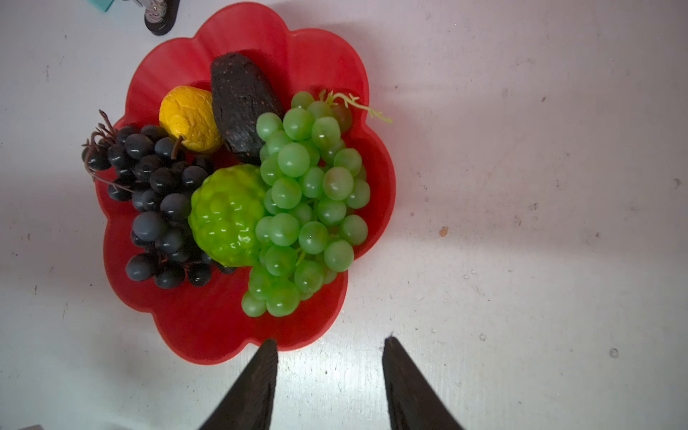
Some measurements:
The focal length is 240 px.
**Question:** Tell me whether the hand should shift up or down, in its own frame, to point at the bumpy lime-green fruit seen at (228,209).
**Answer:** up

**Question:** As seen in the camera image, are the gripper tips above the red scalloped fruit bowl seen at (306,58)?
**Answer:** no

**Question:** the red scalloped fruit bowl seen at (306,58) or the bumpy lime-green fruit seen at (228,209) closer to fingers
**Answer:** bumpy lime-green fruit

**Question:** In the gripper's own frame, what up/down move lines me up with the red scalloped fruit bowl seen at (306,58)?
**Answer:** up: 104 mm

